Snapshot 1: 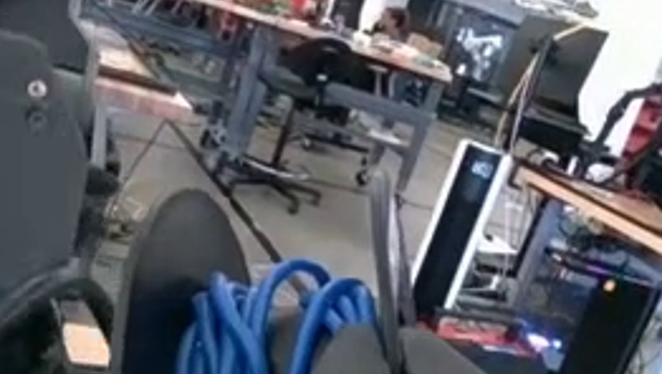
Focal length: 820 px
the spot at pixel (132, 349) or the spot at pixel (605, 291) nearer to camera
spot at pixel (132, 349)
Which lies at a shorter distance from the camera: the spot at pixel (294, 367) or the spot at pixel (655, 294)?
spot at pixel (294, 367)
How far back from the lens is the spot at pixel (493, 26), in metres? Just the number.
5.27
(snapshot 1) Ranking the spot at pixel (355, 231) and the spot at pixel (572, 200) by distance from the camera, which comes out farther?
spot at pixel (355, 231)
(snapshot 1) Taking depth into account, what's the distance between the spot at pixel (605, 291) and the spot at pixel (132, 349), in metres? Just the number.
3.46
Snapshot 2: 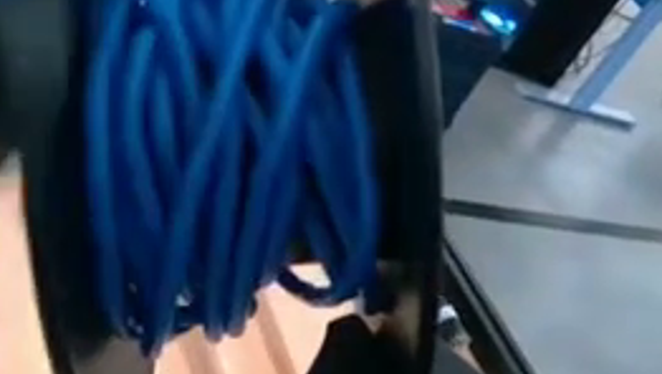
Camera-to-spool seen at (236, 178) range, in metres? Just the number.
0.10
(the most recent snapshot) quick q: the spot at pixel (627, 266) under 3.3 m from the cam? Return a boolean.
True
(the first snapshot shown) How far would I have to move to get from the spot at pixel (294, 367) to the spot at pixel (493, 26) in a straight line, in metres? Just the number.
5.36
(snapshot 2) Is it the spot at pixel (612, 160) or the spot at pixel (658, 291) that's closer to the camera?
spot at pixel (658, 291)
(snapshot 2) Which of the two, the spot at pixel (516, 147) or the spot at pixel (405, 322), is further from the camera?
spot at pixel (516, 147)
